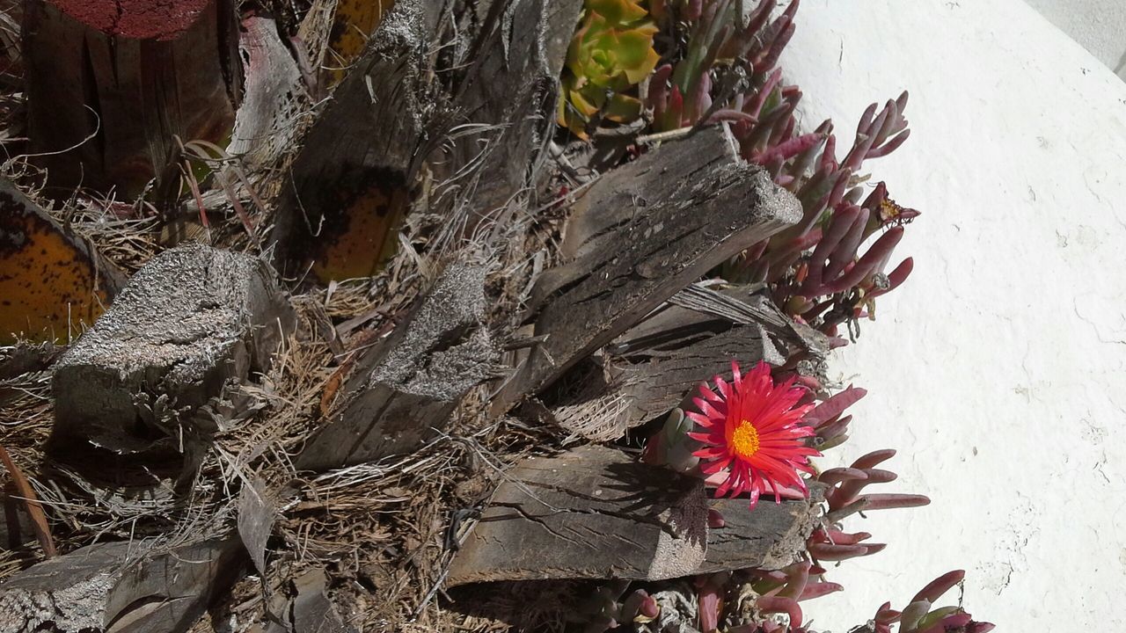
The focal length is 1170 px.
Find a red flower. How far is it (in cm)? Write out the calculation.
Pixel: (753, 433)
Edges: (731, 364), (780, 501)
Size in the image = √((780 - 731)² + (501 - 364)²) = 145 px
Real size ≈ 6.0 cm
Distance = focal length · real size / size in the image = 1170 · 6.0 / 145 = 48.4 cm
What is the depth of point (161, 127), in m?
0.458
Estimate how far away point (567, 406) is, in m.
0.540
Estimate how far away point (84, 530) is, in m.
0.456
